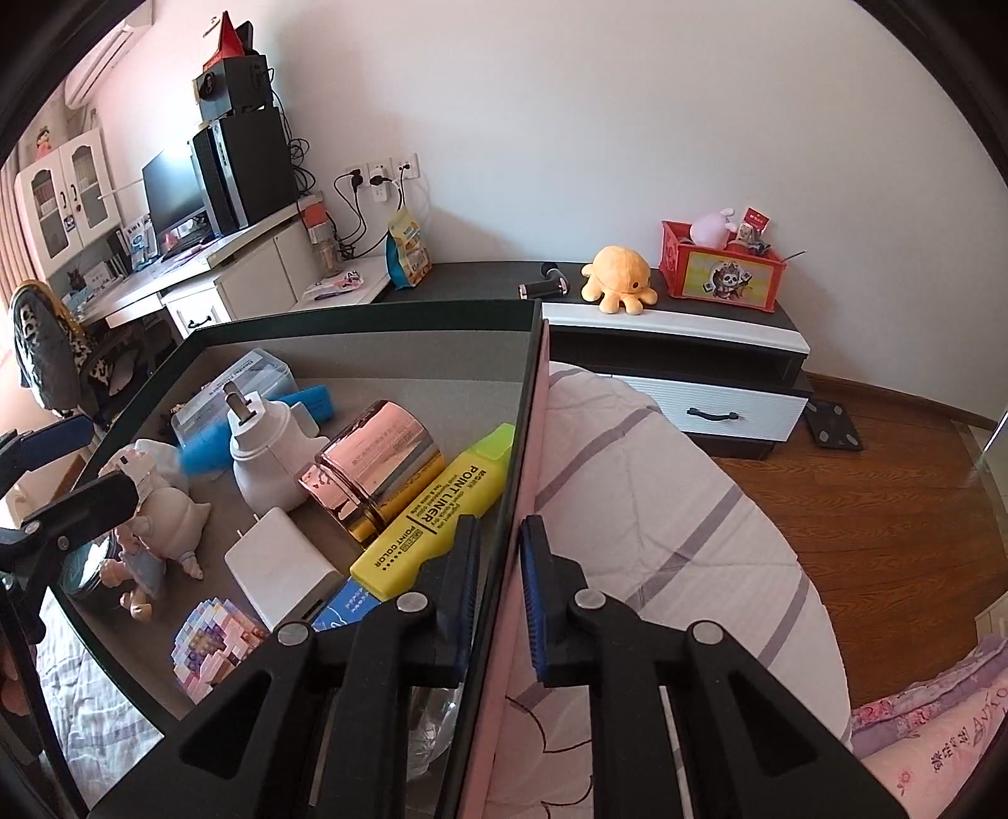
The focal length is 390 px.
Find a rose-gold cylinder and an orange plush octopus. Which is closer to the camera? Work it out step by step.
Rose-gold cylinder: at (372, 470), depth ≈ 14.5 cm
Orange plush octopus: at (617, 274), depth ≈ 83.5 cm
Compare the depths: 14.5 < 83.5
Answer: rose-gold cylinder
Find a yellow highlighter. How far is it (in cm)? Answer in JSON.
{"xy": [474, 479], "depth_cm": 15.9}
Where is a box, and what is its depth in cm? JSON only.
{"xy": [694, 271], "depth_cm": 84.8}
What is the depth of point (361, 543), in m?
0.138
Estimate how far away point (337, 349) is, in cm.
23.6
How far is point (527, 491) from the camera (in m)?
0.140
